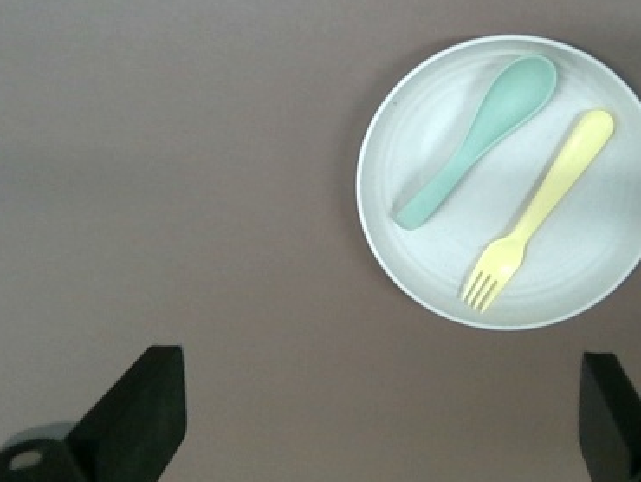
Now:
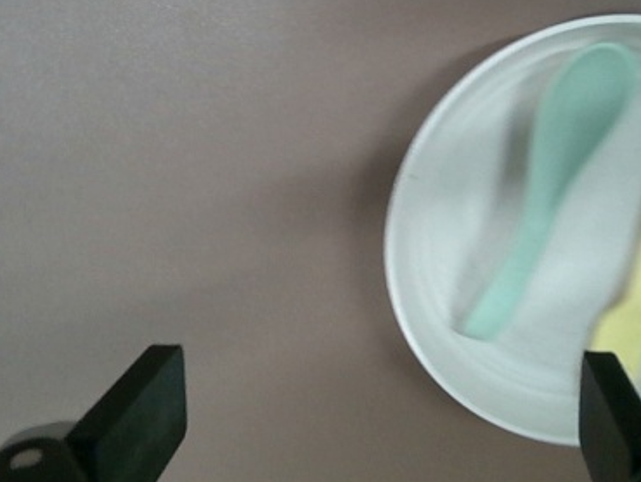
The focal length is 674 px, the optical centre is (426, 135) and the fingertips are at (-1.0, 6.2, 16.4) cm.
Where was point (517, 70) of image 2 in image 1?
[483, 57]
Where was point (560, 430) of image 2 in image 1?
[444, 310]
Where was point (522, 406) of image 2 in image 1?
[420, 283]
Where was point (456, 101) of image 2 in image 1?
[438, 62]
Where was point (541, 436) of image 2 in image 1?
[431, 307]
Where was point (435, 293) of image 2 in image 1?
[386, 188]
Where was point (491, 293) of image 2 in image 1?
[419, 197]
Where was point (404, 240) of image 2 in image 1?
[376, 144]
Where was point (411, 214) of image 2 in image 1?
[386, 127]
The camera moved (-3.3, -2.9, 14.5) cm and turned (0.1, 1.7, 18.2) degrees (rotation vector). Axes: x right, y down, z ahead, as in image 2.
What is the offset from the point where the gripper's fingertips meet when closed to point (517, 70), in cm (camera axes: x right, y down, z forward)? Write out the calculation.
Match in image 1: (483, 57)
Lens distortion: small
Corrected for the turn = (483, 57) rotated by (-0.1, -1.7, -18.2) degrees = (436, 48)
Disparity in x = 436 − 517 = -81 px
Pixels from centre = 436 − 426 = 10 px
Depth = (focal length × move right − pixels from centre × move ahead) ÷ disparity = (674 × (-3.3) − 10 × 14.5) ÷ (-81) = (-2224.2 − 145) ÷ (-81) = -2369.2 ÷ (-81) = 29.2 cm
Right of the camera = (x − centre x) × depth ÷ focal length = (517 − 426) × 29.2 ÷ 674 = 3.9 cm
Down from the camera = (y − centre y) × depth ÷ focal length = (70 − 135) × 29.2 ÷ 674 = -2.8 cm
From the fingertips = (right, down, depth) − fingertips = (3.9, -2.8, 29.2) − (-1.0, 6.2, 16.4) = (4.9, -9.0, 12.8) cm
Between the fingers? no
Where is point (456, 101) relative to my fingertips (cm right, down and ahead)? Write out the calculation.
Match in image 1: (438, 62)
Lens distortion: small
Corrected for the turn = (438, 62) rotated by (-0.1, -1.7, -18.2) degrees = (395, 66)
Disparity in x = 395 − 456 = -61 px
Pixels from centre = 395 − 426 = -31 px
Depth = (focal length × move right − pixels from centre × move ahead) ÷ disparity = (674 × (-3.3) − (-31) × 14.5) ÷ (-61) = (-2224.2 − (-449.5)) ÷ (-61) = -1774.7 ÷ (-61) = 29.1 cm
Right of the camera = (x − centre x) × depth ÷ focal length = (456 − 426) × 29.1 ÷ 674 = 1.3 cm
Down from the camera = (y − centre y) × depth ÷ focal length = (101 − 135) × 29.1 ÷ 674 = -1.5 cm
From the fingertips = (right, down, depth) − fingertips = (1.3, -1.5, 29.1) − (-1.0, 6.2, 16.4) = (2.3, -7.7, 12.7) cm
Between the fingers? no
